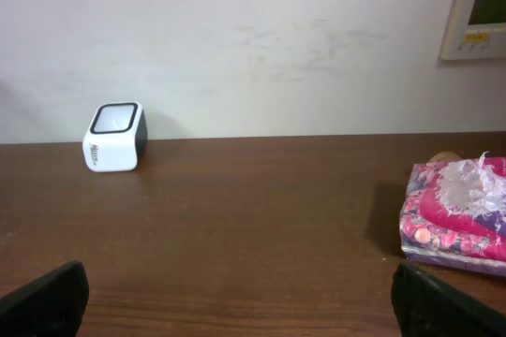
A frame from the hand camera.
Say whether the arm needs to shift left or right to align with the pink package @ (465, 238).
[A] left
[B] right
B

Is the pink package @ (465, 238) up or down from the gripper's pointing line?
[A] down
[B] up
A

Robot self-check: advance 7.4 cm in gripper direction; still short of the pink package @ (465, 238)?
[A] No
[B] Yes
B

